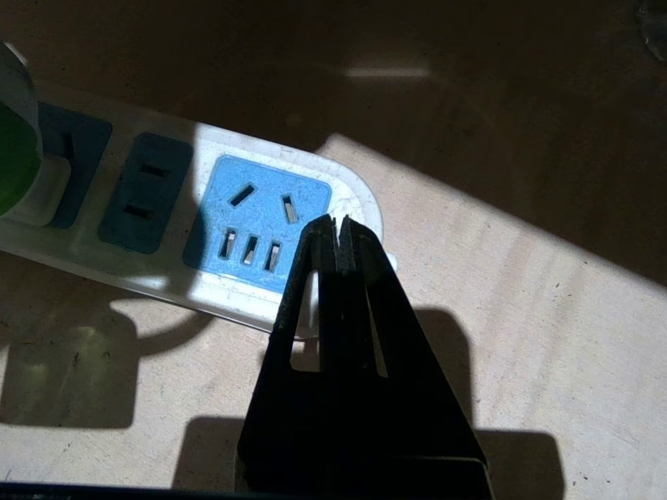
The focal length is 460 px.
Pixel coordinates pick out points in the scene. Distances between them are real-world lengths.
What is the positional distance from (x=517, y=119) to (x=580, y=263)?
0.148ft

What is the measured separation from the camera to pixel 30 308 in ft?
0.437

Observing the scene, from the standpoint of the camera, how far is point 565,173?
137mm

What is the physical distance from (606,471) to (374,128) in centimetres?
11.1

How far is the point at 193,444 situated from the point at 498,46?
0.148 m

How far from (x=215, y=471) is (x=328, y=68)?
0.409 ft

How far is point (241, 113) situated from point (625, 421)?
138mm

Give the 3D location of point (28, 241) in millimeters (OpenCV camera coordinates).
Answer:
(-84, -2, 119)

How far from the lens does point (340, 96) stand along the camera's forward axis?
0.477ft

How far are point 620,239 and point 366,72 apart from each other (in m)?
0.088

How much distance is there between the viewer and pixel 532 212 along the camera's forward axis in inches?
5.30

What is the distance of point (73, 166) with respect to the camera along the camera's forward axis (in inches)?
4.88

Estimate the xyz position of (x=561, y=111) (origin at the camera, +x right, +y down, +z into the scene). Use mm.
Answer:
(66, -41, 140)

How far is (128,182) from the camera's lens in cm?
12.3

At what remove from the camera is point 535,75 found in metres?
0.143

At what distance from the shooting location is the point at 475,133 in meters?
0.140

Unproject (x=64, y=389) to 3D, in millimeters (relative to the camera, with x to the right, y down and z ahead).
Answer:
(-79, 41, 129)

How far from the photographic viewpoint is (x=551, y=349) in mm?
126
